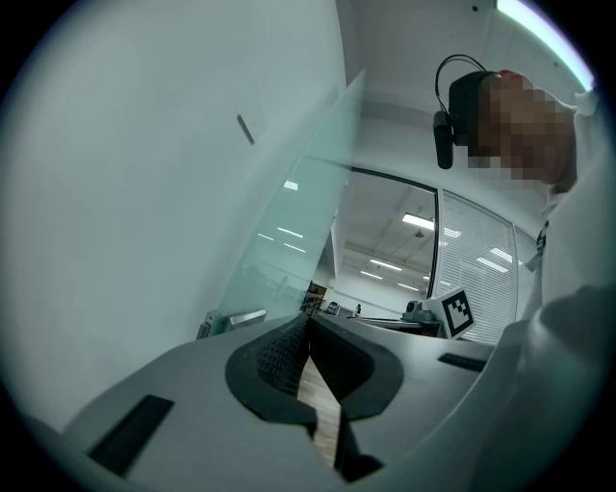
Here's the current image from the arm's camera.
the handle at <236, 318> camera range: 0.21 meters
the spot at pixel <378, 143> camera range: 1.29 meters
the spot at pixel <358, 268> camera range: 5.59 meters
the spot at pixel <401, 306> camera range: 4.86 meters
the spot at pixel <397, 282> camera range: 5.14 meters
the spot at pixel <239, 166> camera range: 0.32 meters
